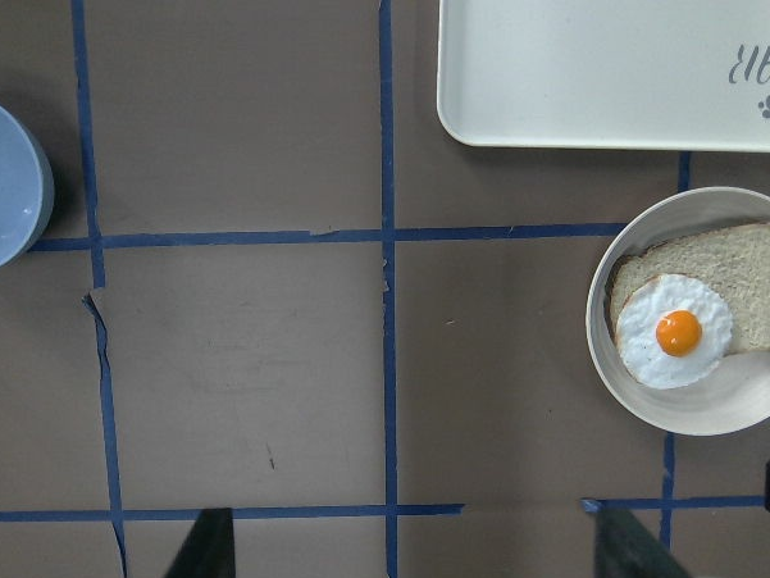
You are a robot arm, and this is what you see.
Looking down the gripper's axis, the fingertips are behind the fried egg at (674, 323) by 12.1 in.
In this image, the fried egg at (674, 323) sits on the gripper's right.
